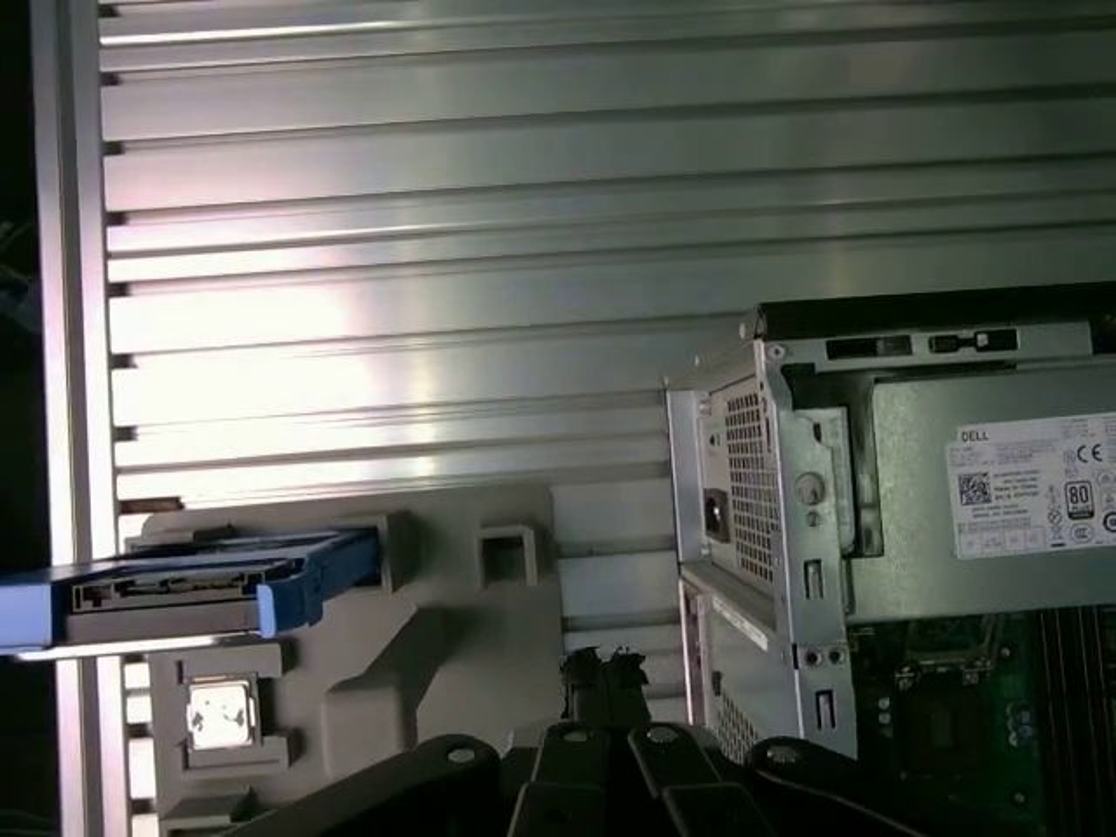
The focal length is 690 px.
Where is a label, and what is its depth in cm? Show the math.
Position in the image: (1033, 487)
Endpoints: (1029, 419), (1041, 551)
Size in pixels = sqrt((1041 - 1029)^2 + (551 - 419)^2) = 133 px
Real size ≈ 4.2 cm
Depth = focal length * real size / size in pixels = 690 * 4.2 / 133 = 21.8 cm
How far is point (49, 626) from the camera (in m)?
0.212
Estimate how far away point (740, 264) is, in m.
0.381
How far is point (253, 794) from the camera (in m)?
0.355
